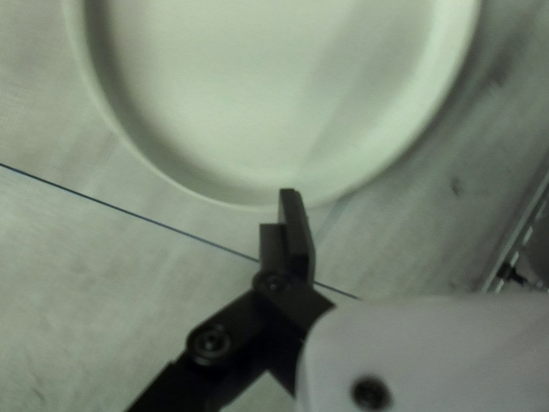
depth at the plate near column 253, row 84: 27 cm
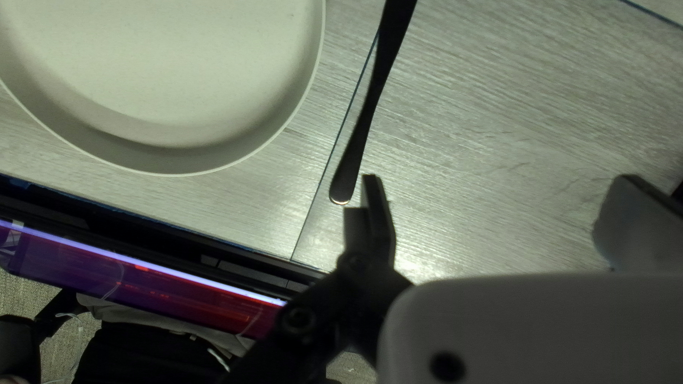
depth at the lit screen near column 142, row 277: 41 cm
